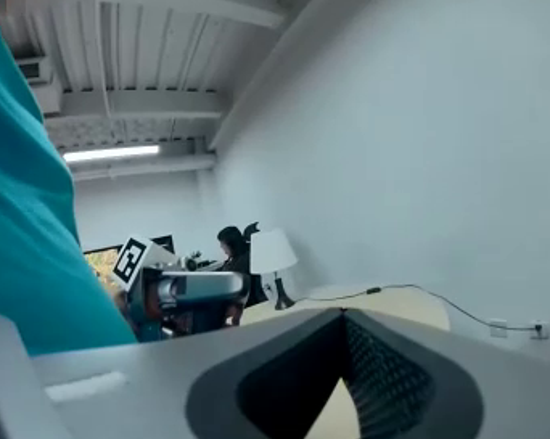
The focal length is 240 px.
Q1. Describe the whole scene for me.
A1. This is an indoor room with pale walls and a ceiling of exposed beams and ribbed panels. A large piece of teal fabric fills the left side, and a dark-haired person is in the background near a lamp with a white shade. The gripper's dark, textured fingers are at the bottom, and a cord runs over a pale tabletop towards the wall on the right.

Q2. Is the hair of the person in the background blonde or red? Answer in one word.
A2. Black

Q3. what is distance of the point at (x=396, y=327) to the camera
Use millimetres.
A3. 86mm

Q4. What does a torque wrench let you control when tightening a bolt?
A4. How much twisting force is applied

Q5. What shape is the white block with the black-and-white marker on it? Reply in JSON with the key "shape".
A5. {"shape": "cube"}

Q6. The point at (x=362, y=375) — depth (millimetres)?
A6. 91mm

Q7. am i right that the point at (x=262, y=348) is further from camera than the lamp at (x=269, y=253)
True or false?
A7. false

